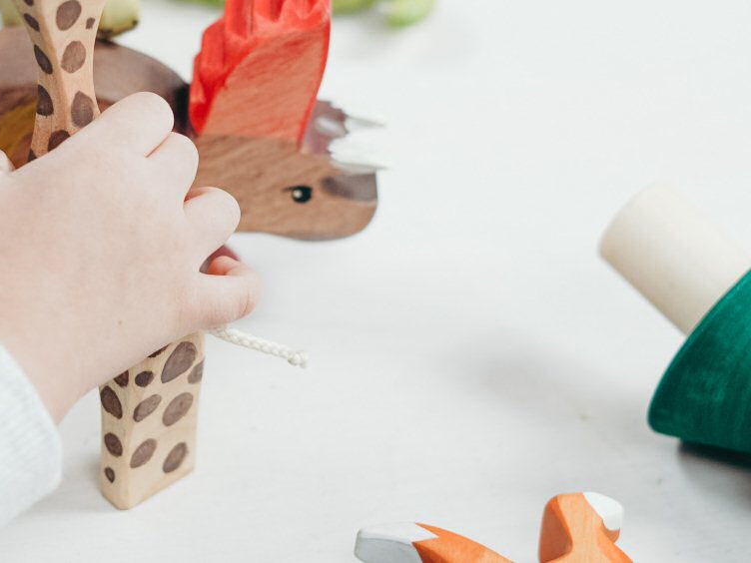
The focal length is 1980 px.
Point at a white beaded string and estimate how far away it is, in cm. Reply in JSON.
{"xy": [262, 345], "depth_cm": 45.9}
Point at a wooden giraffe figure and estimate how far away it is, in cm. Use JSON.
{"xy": [66, 103], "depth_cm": 43.9}
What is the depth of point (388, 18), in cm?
62.8
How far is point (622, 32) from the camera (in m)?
0.625
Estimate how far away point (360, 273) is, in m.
0.540
